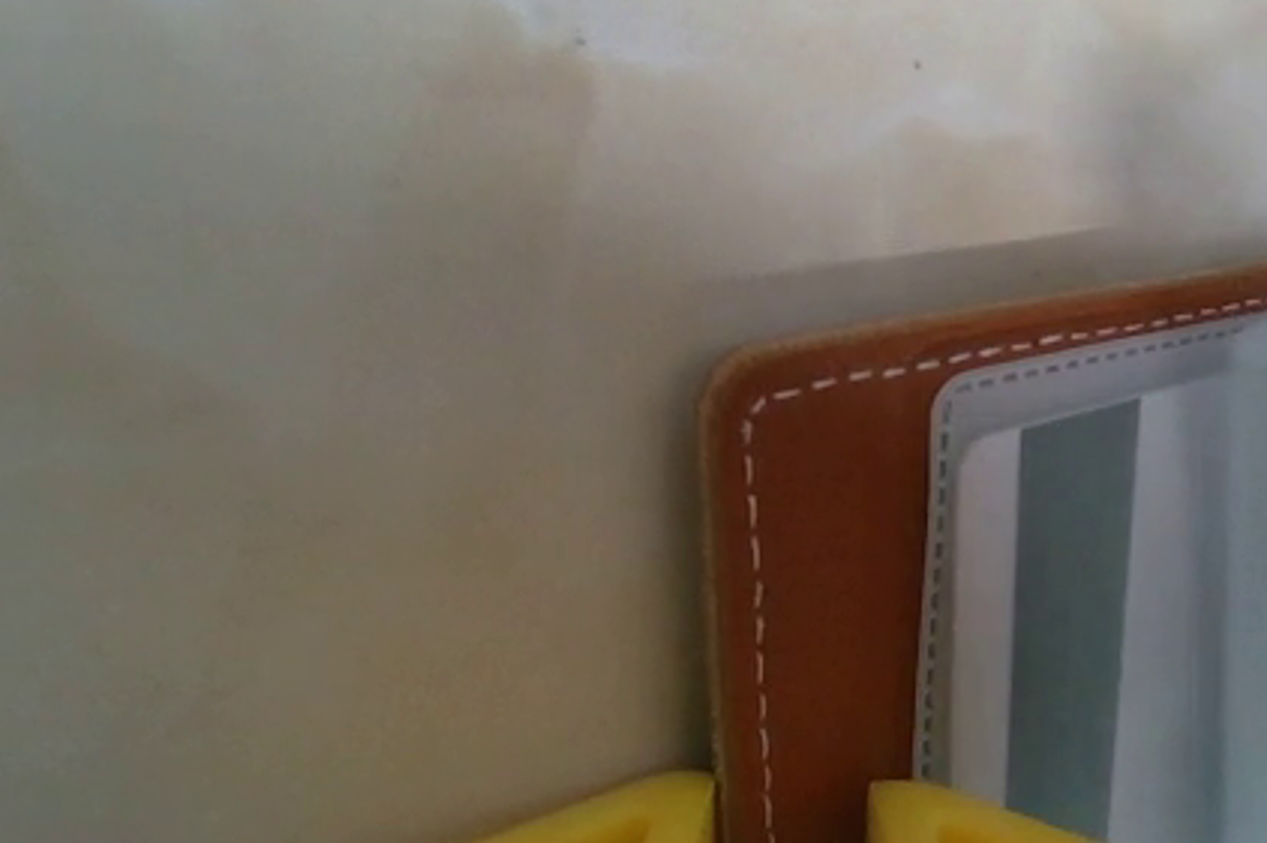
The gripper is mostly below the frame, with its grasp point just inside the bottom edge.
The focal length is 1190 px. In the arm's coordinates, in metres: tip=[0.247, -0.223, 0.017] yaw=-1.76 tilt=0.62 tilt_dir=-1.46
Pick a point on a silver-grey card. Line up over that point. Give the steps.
Silver-grey card: pixel (1064, 634)
Going straight down, the gripper lands at: (798, 833)
Error right in the picture ≈ 0.024 m
Error up in the picture ≈ 0.013 m
Picture right, in the arm's axes = (cos(yaw), sin(yaw)) = (cos(-1.76), sin(-1.76)) = (-0.188, -0.982)
Picture up, in the arm's axes = (-sin(yaw), cos(yaw)) = (0.982, -0.188)
Move = error right * picture right + error up * picture up = 0.024 * (-0.188, -0.982) + 0.013 * (0.982, -0.188) = (0.008, -0.026) m
New position = tip + move = (0.247, -0.223) + (0.008, -0.026) = (0.255, -0.249) m
Length of the move = sqrt(0.008^2 + (-0.026)^2) = 0.027 m
Lined up before the move (within 0.02 m)? 0.027 >= 0.02, so no
